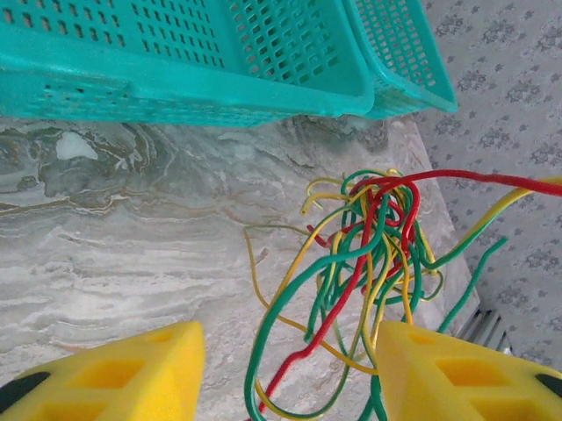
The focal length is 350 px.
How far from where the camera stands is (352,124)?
0.456m

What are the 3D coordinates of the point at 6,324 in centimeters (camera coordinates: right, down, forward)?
(-12.9, 5.3, 15.7)

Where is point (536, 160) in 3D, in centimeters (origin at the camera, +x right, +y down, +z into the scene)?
(43.4, -8.7, 58.8)

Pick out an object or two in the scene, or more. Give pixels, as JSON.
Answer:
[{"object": "cables", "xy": [369, 254]}]

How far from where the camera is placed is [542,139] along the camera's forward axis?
57.9 centimetres

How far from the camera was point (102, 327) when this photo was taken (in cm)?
18.4

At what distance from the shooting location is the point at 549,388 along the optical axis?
2.31 inches

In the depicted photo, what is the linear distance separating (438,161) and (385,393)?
27.01 inches

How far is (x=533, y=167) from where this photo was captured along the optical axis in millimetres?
593

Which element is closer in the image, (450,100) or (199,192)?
(199,192)

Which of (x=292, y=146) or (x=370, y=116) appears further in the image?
(x=370, y=116)

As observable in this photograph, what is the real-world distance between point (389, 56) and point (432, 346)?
20.11 inches

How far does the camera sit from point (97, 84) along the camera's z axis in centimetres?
11.9

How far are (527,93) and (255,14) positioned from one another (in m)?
0.523

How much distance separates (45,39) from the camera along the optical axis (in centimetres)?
10.2

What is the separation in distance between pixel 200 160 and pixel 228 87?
118 millimetres

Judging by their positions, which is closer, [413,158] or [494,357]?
[494,357]

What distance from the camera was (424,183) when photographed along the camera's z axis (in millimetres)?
578
